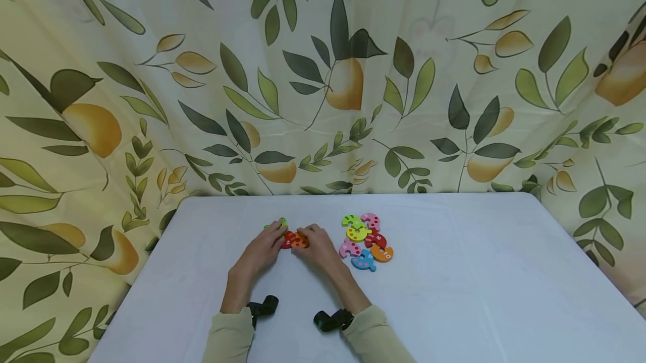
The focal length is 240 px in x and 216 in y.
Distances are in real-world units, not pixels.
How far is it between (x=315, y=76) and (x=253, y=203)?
41.8 cm

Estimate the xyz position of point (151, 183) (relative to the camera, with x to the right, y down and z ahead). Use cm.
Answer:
(-40.1, 0.4, 60.0)

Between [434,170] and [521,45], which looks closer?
[521,45]

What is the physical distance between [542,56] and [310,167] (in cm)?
50.0

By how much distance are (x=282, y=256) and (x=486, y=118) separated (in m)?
0.561

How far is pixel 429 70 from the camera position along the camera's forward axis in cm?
44.4

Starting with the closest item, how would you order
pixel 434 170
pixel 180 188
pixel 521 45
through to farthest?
pixel 521 45, pixel 434 170, pixel 180 188

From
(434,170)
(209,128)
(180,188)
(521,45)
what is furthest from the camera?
(180,188)

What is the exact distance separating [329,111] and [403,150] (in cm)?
21.3

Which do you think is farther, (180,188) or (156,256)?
(180,188)

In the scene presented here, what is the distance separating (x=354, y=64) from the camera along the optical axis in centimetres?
45.8

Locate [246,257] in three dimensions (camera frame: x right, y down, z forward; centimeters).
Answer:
(-13.7, 17.3, 49.7)

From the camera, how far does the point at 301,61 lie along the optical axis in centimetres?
42.9

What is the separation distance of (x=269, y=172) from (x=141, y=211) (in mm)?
306

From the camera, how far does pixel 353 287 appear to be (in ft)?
1.468

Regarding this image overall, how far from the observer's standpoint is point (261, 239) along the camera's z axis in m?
0.540

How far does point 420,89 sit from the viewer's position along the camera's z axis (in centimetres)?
47.3

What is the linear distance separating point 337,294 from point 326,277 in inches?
1.53

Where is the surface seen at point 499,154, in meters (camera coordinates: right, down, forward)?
(0.448, -0.072, 0.578)

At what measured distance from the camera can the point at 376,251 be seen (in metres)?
0.549

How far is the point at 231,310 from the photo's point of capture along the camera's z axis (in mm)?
419

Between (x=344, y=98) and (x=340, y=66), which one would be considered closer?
(x=340, y=66)

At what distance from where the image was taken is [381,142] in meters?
0.578
